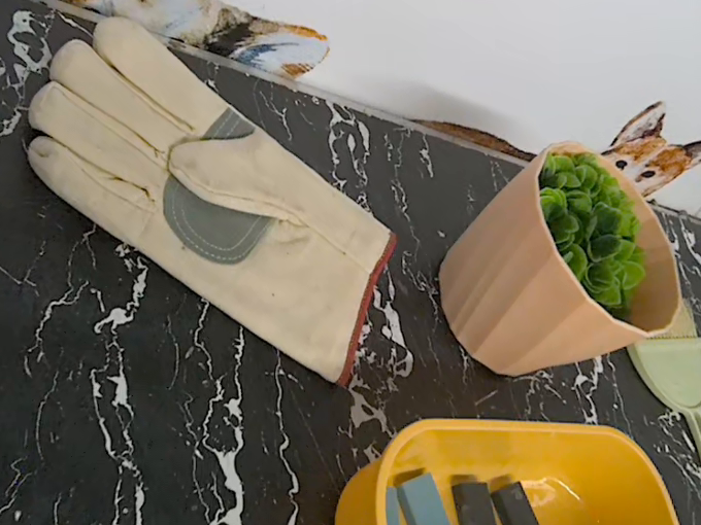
To drag the blue eraser at (419, 492) away from the cream work glove at (144, 153), should I pull it leftward in the picture?
=> No
If the cream work glove at (144, 153) stays put and the blue eraser at (419, 492) is nudged sideways toward it, is the blue eraser at (419, 492) nudged left or right?
=> Left
With pixel rows counted downward from the top edge, which has the larger row number, the blue eraser at (419, 492) or the cream work glove at (144, 153)?
=> The blue eraser
